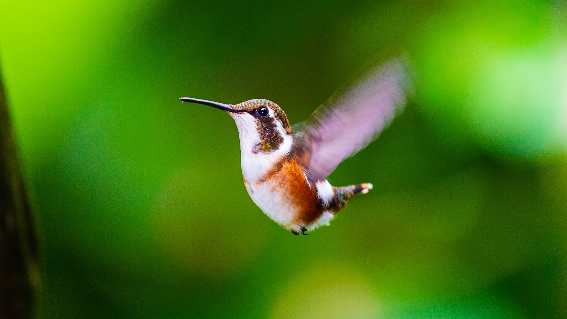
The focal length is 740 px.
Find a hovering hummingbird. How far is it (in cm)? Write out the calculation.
Pixel: (313, 144)
Edges: (249, 194), (412, 70)
Size in pixels = sqrt((412 - 249)^2 + (194 - 70)^2) = 205 px
Actual size: about 6.3 cm
Distance = focal length * actual size / size in pixels = 740 * 6.3 / 205 = 22.7 cm
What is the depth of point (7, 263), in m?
0.312
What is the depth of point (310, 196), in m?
0.229
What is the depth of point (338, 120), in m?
0.241
